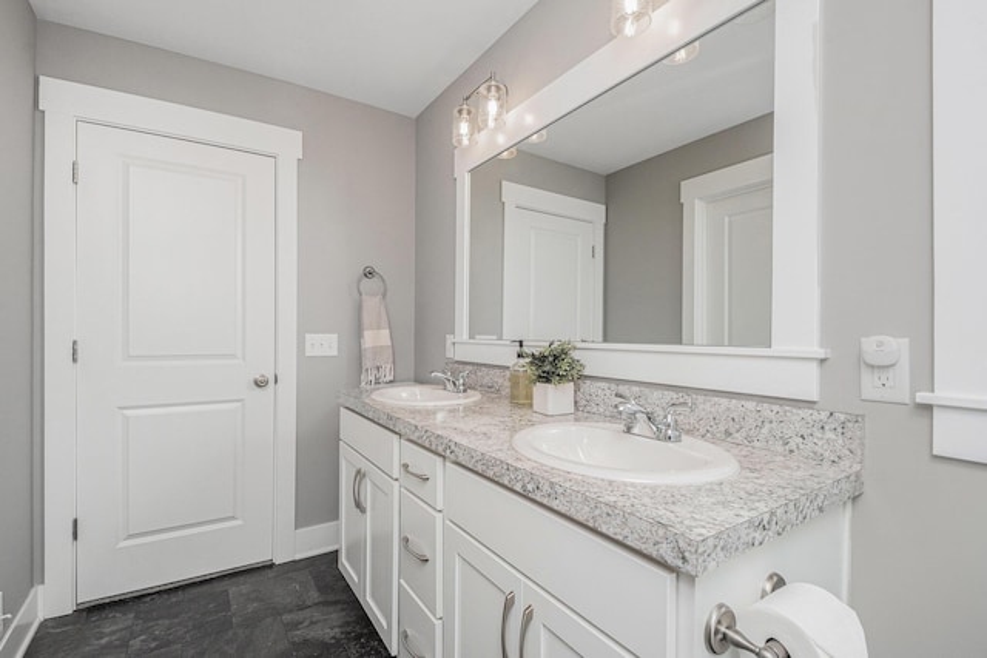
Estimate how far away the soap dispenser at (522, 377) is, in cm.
161.9
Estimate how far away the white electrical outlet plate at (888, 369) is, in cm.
83.5
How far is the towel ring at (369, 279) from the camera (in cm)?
243.0
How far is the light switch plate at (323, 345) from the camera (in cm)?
231.4
